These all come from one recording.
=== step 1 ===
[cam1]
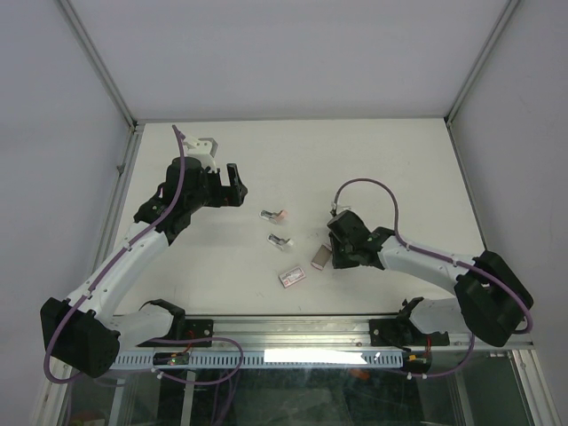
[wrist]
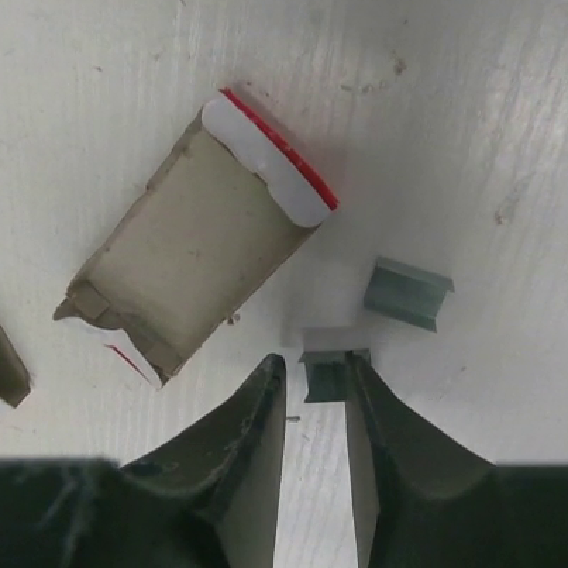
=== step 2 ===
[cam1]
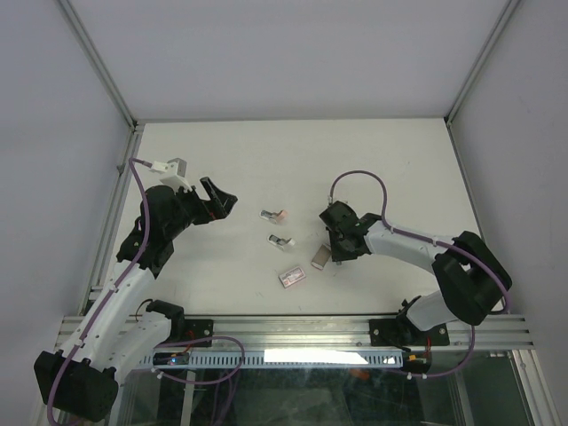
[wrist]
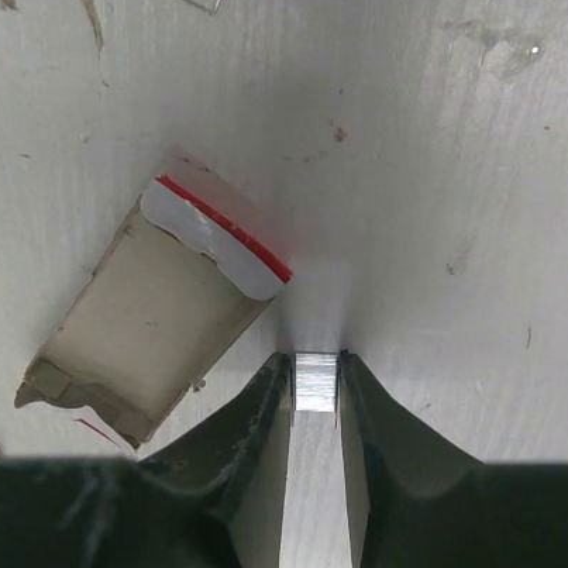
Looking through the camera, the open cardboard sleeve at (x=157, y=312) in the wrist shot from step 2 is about 14.4 cm away.
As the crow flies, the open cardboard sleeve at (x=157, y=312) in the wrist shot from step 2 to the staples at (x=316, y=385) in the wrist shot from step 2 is 4.8 cm.
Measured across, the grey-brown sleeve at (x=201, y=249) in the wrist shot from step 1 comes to 3.9 cm.
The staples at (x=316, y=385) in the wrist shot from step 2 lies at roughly 15.4 cm from the camera.
